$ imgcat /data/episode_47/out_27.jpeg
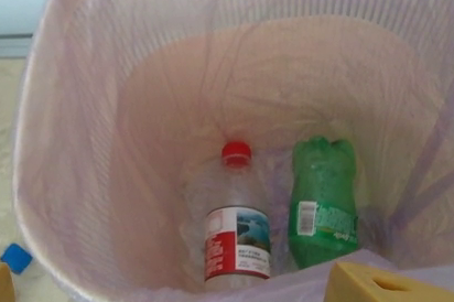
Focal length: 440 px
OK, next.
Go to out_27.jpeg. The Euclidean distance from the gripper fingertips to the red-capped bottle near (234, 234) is 312 mm.
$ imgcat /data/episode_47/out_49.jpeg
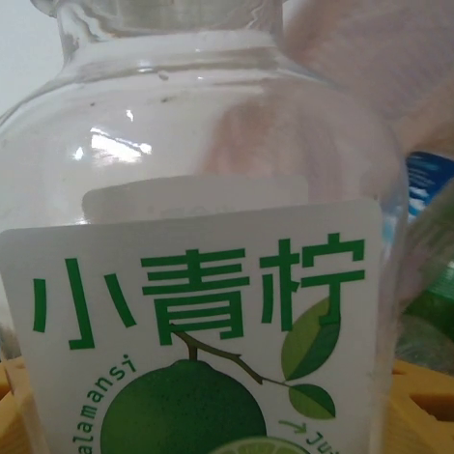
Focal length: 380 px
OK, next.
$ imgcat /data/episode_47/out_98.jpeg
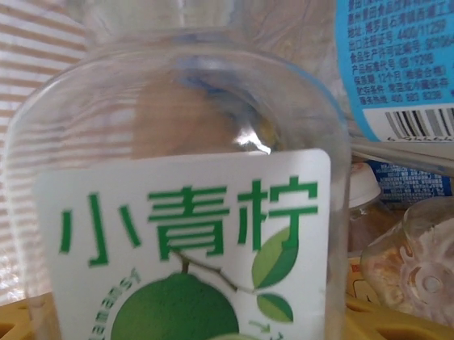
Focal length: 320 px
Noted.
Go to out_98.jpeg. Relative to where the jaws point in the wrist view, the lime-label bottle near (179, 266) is 32 mm up.
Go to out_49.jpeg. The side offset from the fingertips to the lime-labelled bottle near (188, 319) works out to 4 mm left.
